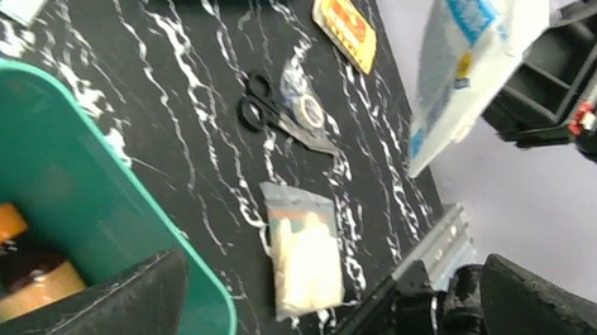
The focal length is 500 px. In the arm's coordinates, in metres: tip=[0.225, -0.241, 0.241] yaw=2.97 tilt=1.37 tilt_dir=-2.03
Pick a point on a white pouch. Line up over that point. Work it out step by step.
White pouch: pixel (490, 13)
Going straight down, the gripper lands at: (7, 313)
Offset right in the image ~ 0.051 m
Offset up in the image ~ 0.108 m
Image right, in the arm's axes = (cos(yaw), sin(yaw)) = (cos(2.97), sin(2.97)) = (-0.985, 0.171)
Image up, in the arm's axes = (-sin(yaw), cos(yaw)) = (-0.171, -0.985)
Move = offset right * image right + offset up * image up = 0.051 * (-0.985, 0.171) + 0.108 * (-0.171, -0.985) = (-0.069, -0.098) m
New position = tip + move = (0.225, -0.241) + (-0.069, -0.098) = (0.156, -0.339) m
Distance to move = sqrt((-0.069)**2 + (-0.098)**2) = 0.120 m
Lined up to begin with (within 0.02 m)? 0.120 >= 0.02, so no
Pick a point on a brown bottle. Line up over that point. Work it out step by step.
Brown bottle: pixel (32, 276)
Going straight down, the gripper lands at: (7, 313)
Offset right in the image ~ -0.009 m, ignoring height (the point only appears right of the landing spot because of the viewpoint)
Offset up in the image ~ 0.015 m
Image right, in the arm's axes = (cos(yaw), sin(yaw)) = (cos(2.97), sin(2.97)) = (-0.985, 0.171)
Image up, in the arm's axes = (-sin(yaw), cos(yaw)) = (-0.171, -0.985)
Move = offset right * image right + offset up * image up = -0.009 * (-0.985, 0.171) + 0.015 * (-0.171, -0.985) = (0.006, -0.016) m
New position = tip + move = (0.225, -0.241) + (0.006, -0.016) = (0.231, -0.257) m
Distance to move = sqrt(0.006**2 + (-0.016)**2) = 0.017 m
Lined up to begin with (within 0.02 m)? 0.017 < 0.02, so yes
